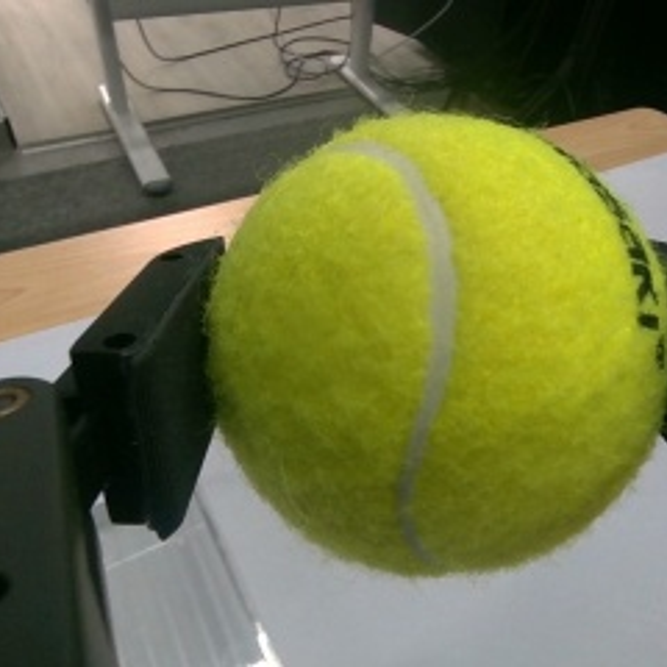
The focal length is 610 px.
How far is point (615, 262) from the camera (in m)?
0.081
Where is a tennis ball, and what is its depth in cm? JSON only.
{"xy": [440, 315], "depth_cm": 7.4}
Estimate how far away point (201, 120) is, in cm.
180.5
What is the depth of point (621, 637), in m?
0.258
